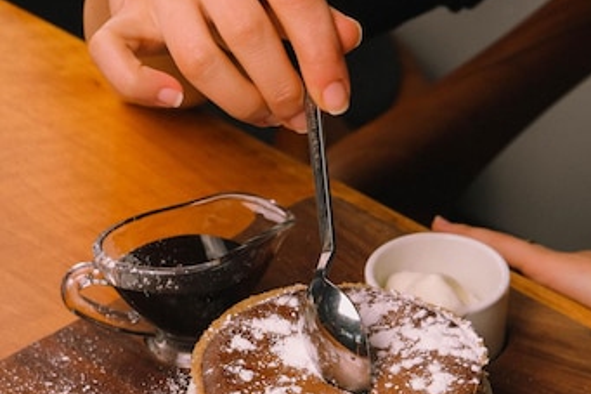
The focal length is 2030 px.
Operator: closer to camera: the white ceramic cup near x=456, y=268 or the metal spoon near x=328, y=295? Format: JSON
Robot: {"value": "metal spoon"}
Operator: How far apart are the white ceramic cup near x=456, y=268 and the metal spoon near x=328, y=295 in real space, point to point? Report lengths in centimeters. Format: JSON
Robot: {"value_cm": 12.8}
